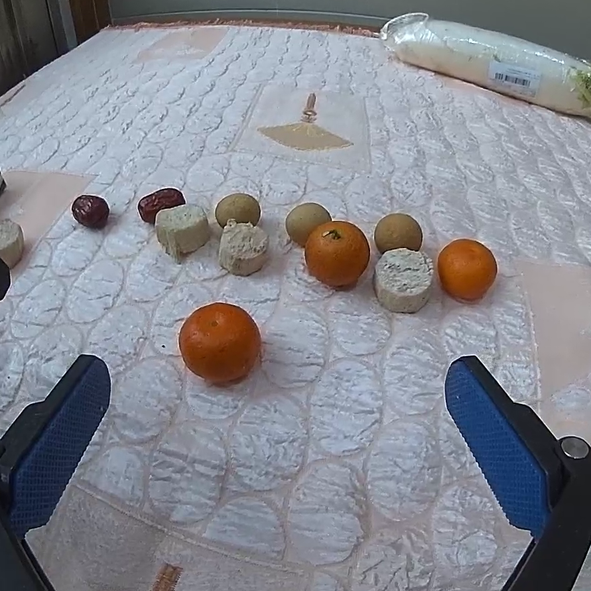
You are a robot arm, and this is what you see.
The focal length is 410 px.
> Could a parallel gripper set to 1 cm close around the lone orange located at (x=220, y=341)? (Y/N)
N
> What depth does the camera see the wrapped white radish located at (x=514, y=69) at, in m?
0.357 m
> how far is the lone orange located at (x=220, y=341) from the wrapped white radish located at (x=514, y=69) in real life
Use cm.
41.5 cm
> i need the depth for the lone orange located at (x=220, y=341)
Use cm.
15.9 cm
